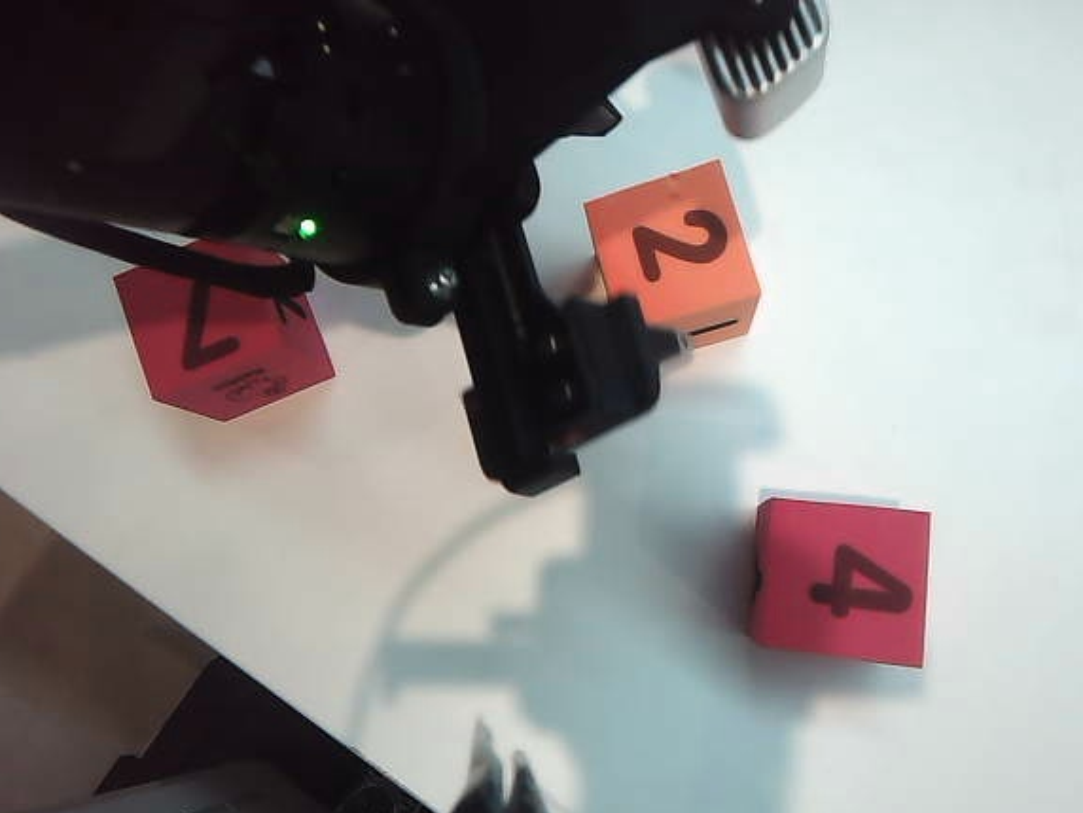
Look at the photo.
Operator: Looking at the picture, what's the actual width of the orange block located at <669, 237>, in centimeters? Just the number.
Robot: 5
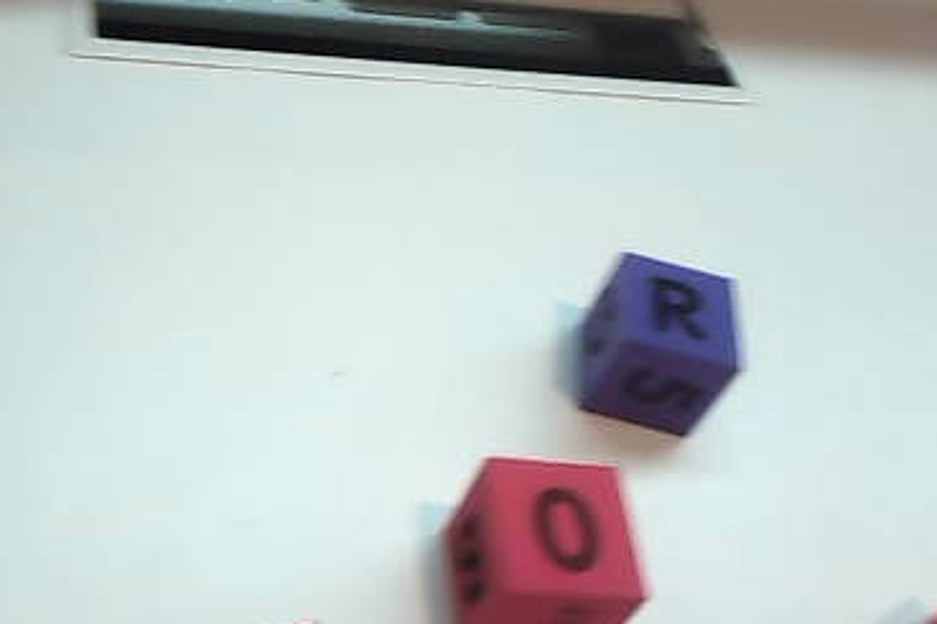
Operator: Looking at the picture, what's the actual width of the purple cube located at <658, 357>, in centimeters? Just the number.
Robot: 7
